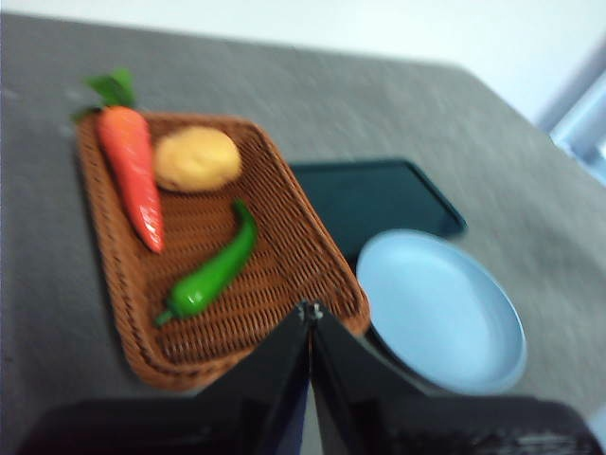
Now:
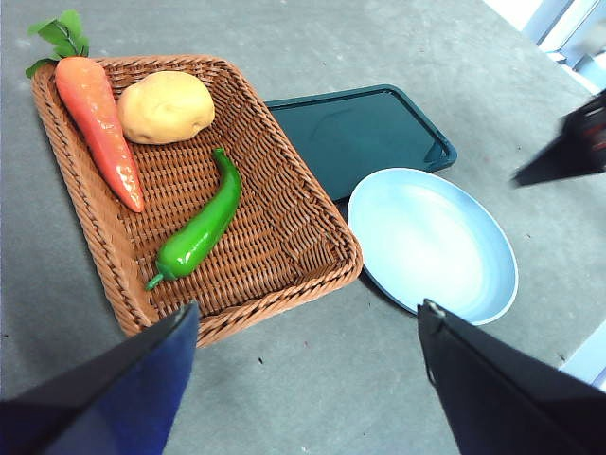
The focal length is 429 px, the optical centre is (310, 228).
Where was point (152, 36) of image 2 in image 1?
[189, 99]
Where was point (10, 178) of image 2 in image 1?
[41, 210]
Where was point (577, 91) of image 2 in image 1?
[585, 179]
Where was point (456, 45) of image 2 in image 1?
[470, 129]
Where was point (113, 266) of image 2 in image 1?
[126, 298]
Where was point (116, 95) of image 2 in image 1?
[153, 144]
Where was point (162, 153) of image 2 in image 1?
[186, 199]
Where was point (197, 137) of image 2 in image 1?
[220, 189]
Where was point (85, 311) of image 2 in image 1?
[92, 342]
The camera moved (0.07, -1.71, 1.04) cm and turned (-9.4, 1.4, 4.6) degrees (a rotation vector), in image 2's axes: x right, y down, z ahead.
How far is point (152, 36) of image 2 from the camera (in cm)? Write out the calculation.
In image 1: (189, 99)
Lens distortion: small
With the camera's turn undone = (189, 99) rotated by (9.4, -1.4, -4.6) degrees = (156, 28)
Disparity in y = 28 - 36 = -8 px, too small to triangulate
Depth by eye: about 54.8 cm
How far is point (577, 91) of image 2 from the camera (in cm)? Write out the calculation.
In image 1: (585, 179)
Lens distortion: small
With the camera's turn undone = (585, 179) rotated by (9.4, -1.4, -4.6) degrees = (573, 85)
Disparity in y = 85 - 91 = -6 px, too small to triangulate
Depth by eye: about 87.4 cm
